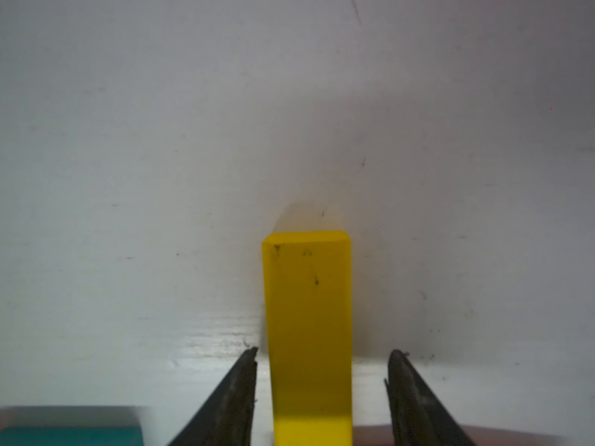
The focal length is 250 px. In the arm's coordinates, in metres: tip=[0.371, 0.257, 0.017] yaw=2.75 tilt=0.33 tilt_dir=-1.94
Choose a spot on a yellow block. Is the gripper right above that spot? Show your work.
Yellow block: pixel (307, 259)
Spot straight below the gripper: (329, 366)
Error right in the picture ≈ -0.008 m
Error up in the picture ≈ 0.041 m
Picture right, in the arm's axes = (cos(yaw), sin(yaw)) = (cos(2.75), sin(2.75)) = (-0.924, 0.382)
Picture up, in the arm's axes = (-sin(yaw), cos(yaw)) = (-0.382, -0.924)
Move = error right · picture right + error up · picture up = -0.008 · (-0.924, 0.382) + 0.041 · (-0.382, -0.924) = (-0.008, -0.041) m
New position = tip + move = (0.371, 0.257) + (-0.008, -0.041) = (0.363, 0.216) m
Distance to move = √((-0.008)² + (-0.041)²) = 0.042 m
Lined up (within 0.02 m)? 0.042 ≥ 0.02, so no
